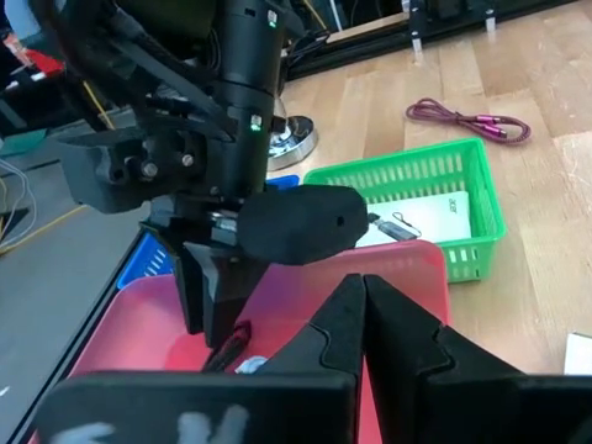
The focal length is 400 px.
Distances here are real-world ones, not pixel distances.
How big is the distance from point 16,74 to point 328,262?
2.950m

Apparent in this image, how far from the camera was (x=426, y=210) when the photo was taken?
328 millimetres

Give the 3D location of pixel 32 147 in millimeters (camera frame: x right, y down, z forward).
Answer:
(-2886, -821, 4606)

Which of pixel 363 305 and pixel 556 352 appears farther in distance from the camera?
pixel 556 352

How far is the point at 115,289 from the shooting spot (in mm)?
409

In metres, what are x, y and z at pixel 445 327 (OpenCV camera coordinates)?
(0.028, 0.020, 0.072)

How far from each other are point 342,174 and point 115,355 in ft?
0.764

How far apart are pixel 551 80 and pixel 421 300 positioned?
12.78 inches

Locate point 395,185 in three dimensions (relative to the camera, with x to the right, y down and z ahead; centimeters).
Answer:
(8.8, -3.2, 34.9)

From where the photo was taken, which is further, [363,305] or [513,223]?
[513,223]

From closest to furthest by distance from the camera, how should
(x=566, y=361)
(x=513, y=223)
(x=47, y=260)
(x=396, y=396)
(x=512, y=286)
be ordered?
(x=396, y=396), (x=566, y=361), (x=512, y=286), (x=513, y=223), (x=47, y=260)

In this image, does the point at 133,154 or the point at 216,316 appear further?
the point at 216,316

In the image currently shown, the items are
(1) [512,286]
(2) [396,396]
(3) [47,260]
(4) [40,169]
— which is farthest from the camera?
(4) [40,169]

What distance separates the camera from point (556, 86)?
1.339ft

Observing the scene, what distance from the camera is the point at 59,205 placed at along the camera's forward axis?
10.682ft

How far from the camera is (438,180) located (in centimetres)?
33.6

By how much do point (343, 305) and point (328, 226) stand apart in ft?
0.354

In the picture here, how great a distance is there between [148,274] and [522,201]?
333 millimetres

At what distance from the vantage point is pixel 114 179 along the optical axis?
17.7 centimetres

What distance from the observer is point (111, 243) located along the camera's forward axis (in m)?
2.511

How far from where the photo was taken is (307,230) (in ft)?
0.596

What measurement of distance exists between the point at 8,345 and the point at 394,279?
2517 millimetres

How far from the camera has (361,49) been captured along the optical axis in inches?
25.37
